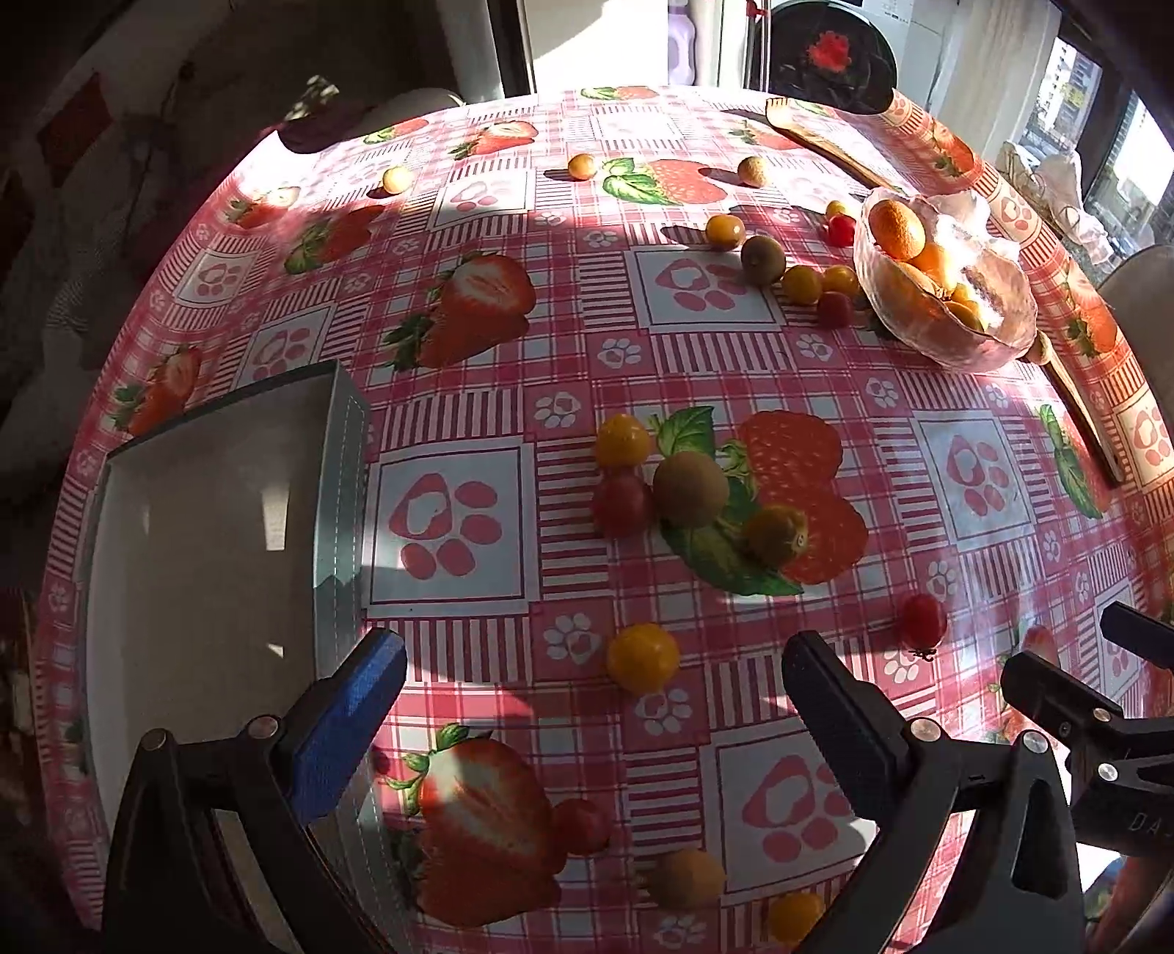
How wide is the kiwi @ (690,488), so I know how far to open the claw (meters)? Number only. 0.027
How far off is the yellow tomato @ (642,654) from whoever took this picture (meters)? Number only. 0.134
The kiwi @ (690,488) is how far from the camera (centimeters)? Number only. 15.1
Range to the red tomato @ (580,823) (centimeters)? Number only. 11.8
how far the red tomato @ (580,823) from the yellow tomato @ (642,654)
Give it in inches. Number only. 2.4
